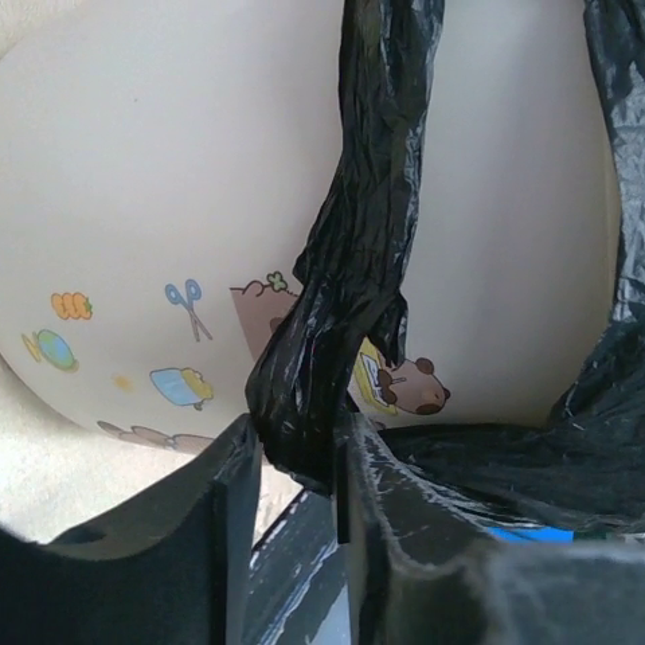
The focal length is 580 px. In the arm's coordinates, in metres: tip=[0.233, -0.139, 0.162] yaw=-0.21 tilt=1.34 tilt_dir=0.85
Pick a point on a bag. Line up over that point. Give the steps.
Bag: at (637, 460)
Going straight down, the gripper lands at: (304, 425)
Error right in the image ≈ 0.009 m
Error up in the image ≈ -0.007 m
Image right, in the arm's axes = (cos(yaw), sin(yaw)) = (cos(-0.21), sin(-0.21)) = (0.978, -0.208)
Image up, in the arm's axes = (-sin(yaw), cos(yaw)) = (0.208, 0.978)
Move = error right × image right + error up × image up = 0.009 × (0.978, -0.208) + (-0.007) × (0.208, 0.978) = (0.007, -0.009) m
Goal = tip + move = (0.233, -0.139) + (0.007, -0.009) = (0.240, -0.148) m
Length of the move = √(0.007² + (-0.009)²) = 0.011 m
Lined up to begin with (within 0.02 m)? 0.011 < 0.02, so yes
